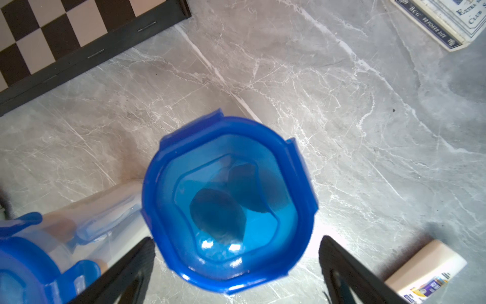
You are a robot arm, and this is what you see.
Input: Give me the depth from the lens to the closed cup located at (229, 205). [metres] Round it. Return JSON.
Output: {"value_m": 0.08}
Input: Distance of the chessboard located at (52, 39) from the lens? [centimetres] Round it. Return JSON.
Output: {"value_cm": 19}
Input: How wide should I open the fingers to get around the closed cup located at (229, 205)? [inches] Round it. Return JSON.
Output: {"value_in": 3}
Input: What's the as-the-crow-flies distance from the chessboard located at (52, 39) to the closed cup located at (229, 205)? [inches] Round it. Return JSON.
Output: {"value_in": 11}
